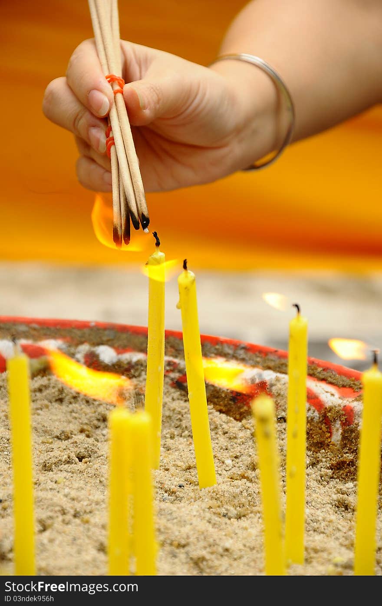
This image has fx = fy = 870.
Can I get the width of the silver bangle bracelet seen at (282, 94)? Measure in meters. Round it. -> approx. 0.06 m
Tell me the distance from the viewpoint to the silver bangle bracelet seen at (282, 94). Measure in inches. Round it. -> approx. 20 in
